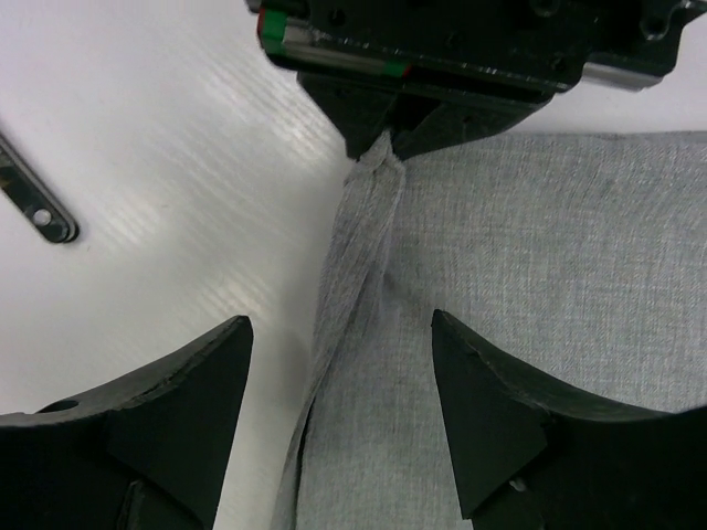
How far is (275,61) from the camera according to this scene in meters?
0.086

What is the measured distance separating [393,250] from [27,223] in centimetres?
15.0

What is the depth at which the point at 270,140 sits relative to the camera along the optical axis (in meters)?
0.176

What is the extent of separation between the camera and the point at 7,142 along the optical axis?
0.173 m

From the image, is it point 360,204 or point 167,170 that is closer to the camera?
point 360,204

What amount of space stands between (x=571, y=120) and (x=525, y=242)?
53 mm

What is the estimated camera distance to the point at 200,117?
0.574 ft

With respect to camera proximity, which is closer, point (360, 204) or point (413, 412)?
point (360, 204)

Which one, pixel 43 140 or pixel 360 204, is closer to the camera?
pixel 360 204

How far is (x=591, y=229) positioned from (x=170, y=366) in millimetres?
168

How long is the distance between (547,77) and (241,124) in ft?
0.423

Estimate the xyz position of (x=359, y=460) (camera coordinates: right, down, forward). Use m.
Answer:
(0.002, 0.083, 0.188)

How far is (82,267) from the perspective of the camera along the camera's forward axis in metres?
0.179

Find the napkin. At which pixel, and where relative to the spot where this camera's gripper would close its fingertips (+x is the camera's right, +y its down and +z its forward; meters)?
[552, 244], offset (0.087, -0.029, 0.032)

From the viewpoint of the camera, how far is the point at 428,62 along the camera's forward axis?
2.96 inches

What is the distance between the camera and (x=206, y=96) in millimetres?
174

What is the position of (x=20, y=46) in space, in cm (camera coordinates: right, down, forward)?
(-13.3, -8.8, 17.1)

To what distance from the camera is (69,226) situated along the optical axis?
0.570 ft
